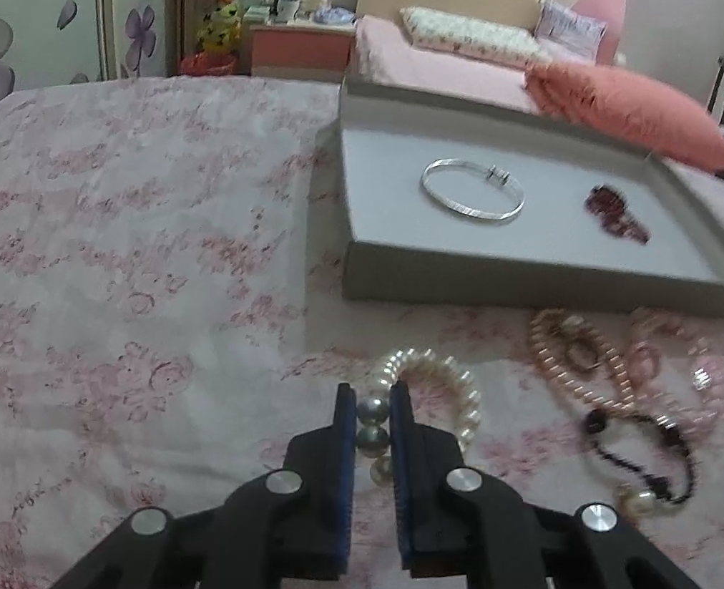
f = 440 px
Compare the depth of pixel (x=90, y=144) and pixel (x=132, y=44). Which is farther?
pixel (x=132, y=44)
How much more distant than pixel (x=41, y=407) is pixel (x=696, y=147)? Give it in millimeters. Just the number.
958
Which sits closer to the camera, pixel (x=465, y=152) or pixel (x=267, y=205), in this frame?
pixel (x=267, y=205)
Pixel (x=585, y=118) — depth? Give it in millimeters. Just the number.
1129
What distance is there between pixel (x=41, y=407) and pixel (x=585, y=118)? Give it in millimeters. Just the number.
1399
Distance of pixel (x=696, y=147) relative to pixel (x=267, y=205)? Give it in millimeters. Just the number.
1514
